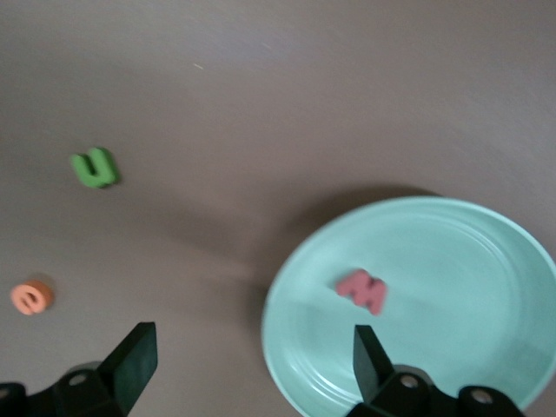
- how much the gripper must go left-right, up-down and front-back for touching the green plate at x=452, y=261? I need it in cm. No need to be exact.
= 13 to the right, 2 up, 6 forward
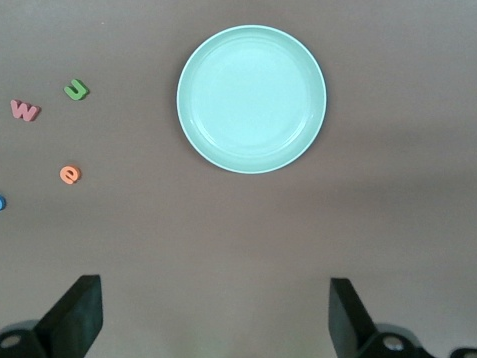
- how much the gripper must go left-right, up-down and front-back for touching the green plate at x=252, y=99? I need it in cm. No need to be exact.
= 3 to the right, 8 up, 38 forward
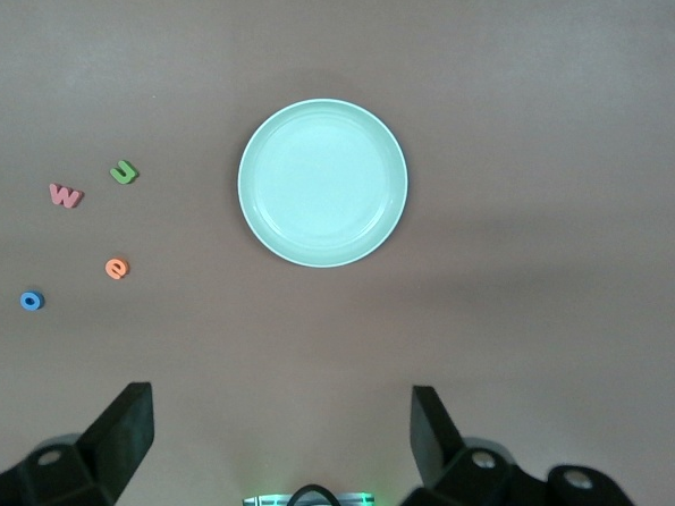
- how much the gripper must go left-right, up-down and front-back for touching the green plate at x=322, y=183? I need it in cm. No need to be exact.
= 2 to the right, 8 up, 38 forward
